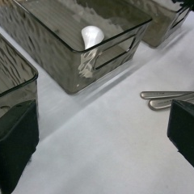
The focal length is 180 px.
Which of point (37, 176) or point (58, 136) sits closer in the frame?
point (37, 176)

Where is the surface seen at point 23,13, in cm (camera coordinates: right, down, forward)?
(-9.3, -10.6, 21.8)

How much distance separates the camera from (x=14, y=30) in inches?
10.47

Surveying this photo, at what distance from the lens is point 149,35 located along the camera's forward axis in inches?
13.42

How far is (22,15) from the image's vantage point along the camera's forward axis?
22.3 cm

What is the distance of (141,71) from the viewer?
0.30 meters

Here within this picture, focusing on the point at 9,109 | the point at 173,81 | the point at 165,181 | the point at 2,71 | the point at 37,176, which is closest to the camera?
the point at 9,109

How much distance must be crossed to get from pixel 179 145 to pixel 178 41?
1.166ft

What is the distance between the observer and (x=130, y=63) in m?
0.31

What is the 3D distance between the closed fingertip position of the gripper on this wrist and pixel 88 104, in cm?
12.7

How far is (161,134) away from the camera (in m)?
0.23

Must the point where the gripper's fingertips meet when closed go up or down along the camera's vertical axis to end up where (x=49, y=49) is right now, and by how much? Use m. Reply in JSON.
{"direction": "up", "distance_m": 0.067}

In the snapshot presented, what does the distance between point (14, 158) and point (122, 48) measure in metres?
0.30

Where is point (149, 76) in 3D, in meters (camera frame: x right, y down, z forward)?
(0.087, -0.035, 0.299)

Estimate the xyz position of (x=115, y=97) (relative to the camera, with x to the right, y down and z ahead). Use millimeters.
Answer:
(26, 1, 257)

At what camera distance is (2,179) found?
0.212 feet

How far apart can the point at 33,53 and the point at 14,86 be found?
0.06 m

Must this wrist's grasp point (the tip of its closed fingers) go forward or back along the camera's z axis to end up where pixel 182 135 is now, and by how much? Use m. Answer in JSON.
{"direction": "back", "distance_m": 0.025}

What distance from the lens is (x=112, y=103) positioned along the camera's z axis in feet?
0.82

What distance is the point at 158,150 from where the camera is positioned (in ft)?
0.72

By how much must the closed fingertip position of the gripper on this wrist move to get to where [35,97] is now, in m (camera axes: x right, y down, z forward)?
(-0.066, -0.007, 0.059)

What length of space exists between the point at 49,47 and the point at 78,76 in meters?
0.05

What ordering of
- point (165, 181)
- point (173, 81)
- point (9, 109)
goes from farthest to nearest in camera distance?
point (173, 81) → point (165, 181) → point (9, 109)

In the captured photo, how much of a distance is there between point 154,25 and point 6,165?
1.094 ft

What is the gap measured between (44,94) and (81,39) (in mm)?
141

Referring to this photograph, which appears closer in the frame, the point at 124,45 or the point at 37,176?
the point at 37,176

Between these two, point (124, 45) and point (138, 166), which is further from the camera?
point (124, 45)
